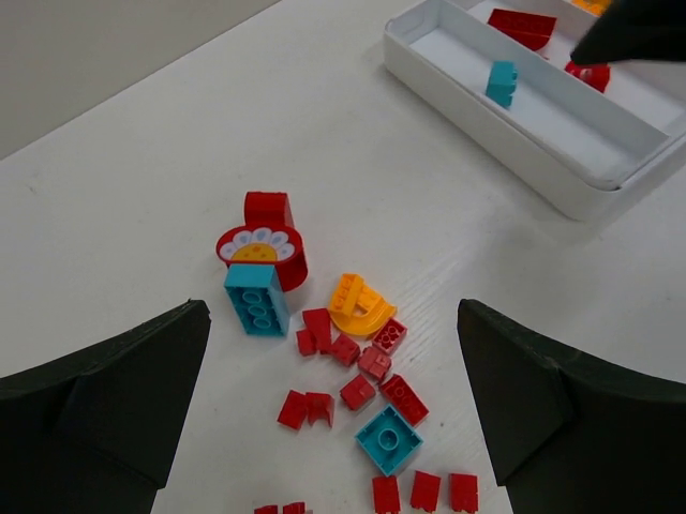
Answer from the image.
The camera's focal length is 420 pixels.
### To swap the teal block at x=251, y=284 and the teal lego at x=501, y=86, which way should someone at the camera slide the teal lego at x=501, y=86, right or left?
left

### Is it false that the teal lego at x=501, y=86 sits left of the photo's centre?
yes

